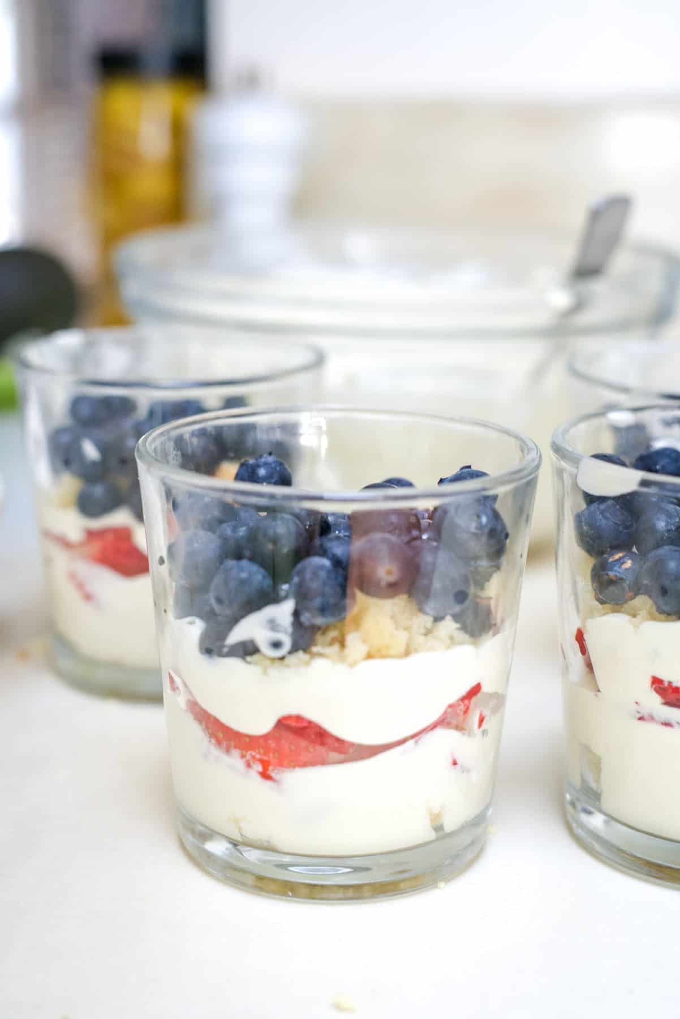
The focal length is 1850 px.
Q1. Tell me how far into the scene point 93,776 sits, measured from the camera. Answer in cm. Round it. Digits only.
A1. 46

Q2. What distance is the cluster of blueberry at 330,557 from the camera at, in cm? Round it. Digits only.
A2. 38

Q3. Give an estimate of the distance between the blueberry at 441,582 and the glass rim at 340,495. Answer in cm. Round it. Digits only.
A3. 3

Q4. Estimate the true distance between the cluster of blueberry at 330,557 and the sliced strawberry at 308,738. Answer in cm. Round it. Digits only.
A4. 4

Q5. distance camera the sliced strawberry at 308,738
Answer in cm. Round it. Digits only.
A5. 39

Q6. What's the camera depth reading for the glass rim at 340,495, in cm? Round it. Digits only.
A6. 37

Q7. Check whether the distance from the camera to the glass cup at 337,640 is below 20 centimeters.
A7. no

